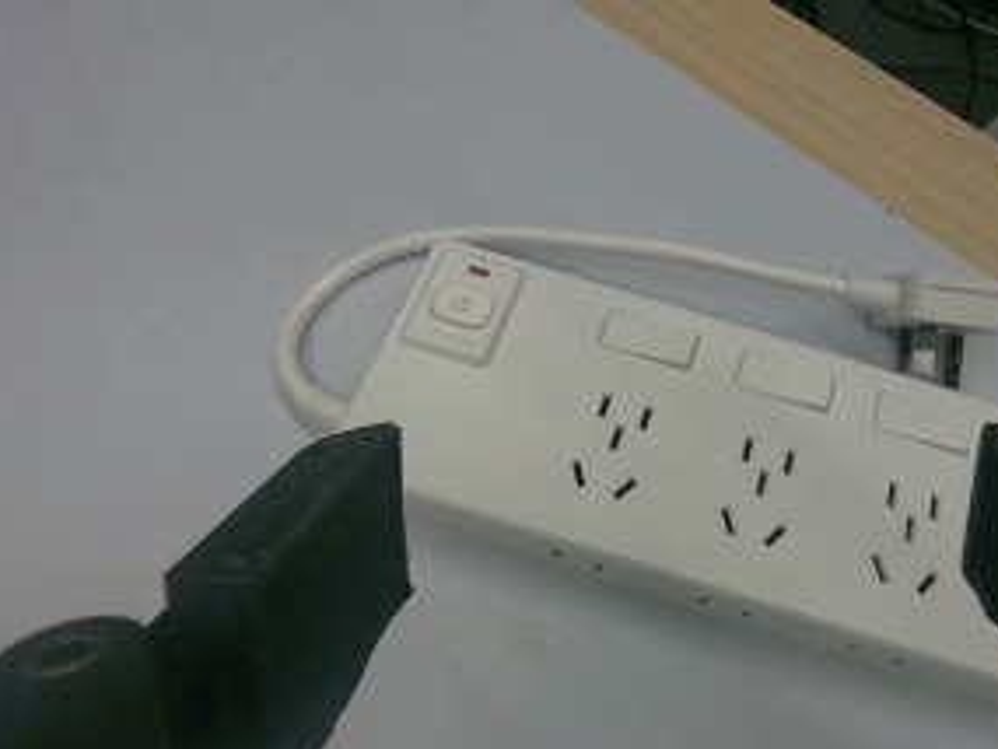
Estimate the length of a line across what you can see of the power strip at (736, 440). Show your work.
True size ≈ 8.8 cm
Opposite edges: (686, 605), (769, 337)
Size in pixels = √((769 − 686)² + (605 − 337)²) = 281 px
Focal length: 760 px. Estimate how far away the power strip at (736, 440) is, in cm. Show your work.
Depth = focal length × true size ÷ size in pixels = 760 × 8.8 ÷ 281 = 23.8 cm
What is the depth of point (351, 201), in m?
0.286
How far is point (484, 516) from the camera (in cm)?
21.1
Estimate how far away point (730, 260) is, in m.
0.254
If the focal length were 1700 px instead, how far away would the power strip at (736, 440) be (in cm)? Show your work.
Depth = focal length × true size ÷ size in pixels = 1700 × 8.8 ÷ 281 = 53.2 cm
